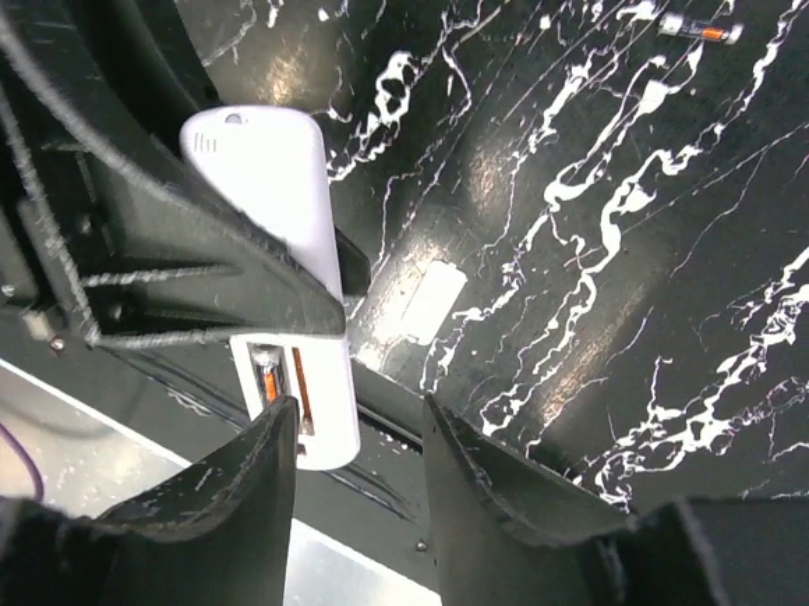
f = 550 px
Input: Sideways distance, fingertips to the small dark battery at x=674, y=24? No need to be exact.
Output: Around 179 millimeters right.
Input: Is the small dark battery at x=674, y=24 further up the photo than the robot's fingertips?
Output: Yes.
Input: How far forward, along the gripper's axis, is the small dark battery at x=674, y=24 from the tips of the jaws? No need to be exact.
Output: 257 millimeters.
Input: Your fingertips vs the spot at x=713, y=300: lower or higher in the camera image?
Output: The fingertips are lower in the camera image.
